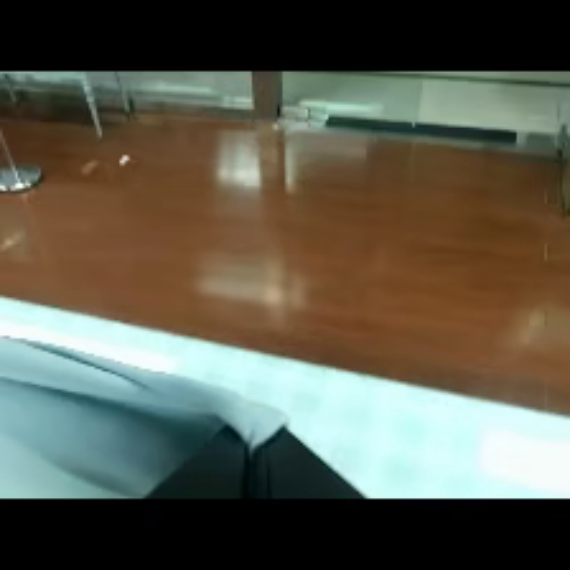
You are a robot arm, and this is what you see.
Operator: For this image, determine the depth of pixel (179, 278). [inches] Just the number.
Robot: 50.0
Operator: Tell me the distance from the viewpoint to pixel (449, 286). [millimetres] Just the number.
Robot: 1194
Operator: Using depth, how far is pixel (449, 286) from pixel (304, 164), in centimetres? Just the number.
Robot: 58.7
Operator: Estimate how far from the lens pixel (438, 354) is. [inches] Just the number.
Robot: 41.6
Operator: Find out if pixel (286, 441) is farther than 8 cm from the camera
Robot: yes
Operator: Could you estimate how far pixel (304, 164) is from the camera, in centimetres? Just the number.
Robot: 158.5
